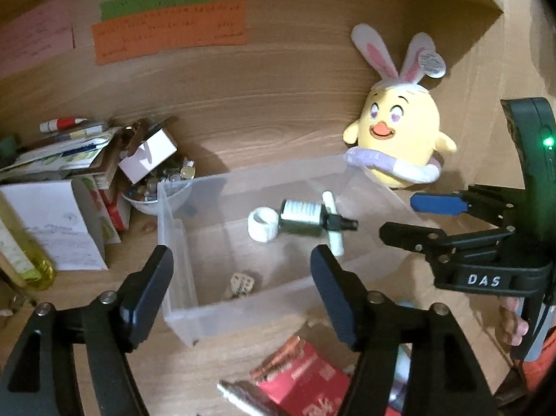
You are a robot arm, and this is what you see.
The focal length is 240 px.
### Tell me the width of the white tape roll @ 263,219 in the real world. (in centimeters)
3.5 cm

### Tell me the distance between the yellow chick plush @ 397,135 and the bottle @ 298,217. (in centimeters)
20.0 cm

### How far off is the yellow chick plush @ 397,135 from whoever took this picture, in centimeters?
29.8 cm

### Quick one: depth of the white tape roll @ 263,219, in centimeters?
29.7 cm

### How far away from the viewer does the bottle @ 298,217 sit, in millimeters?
264 mm

